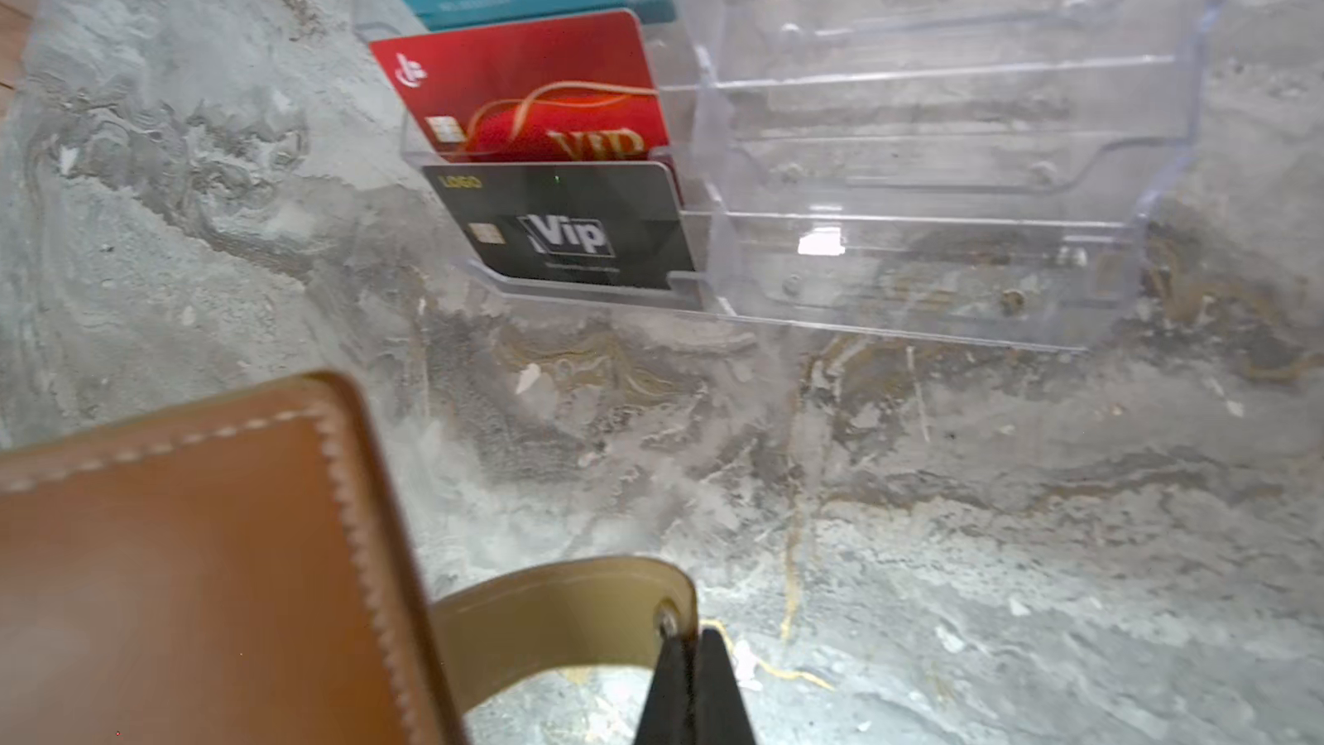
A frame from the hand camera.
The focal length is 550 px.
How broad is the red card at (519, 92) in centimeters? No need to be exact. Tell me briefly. About 4 cm across.
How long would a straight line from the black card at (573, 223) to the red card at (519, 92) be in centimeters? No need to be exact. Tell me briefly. Around 4 cm.
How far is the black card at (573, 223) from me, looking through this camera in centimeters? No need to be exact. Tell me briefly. 17 cm.
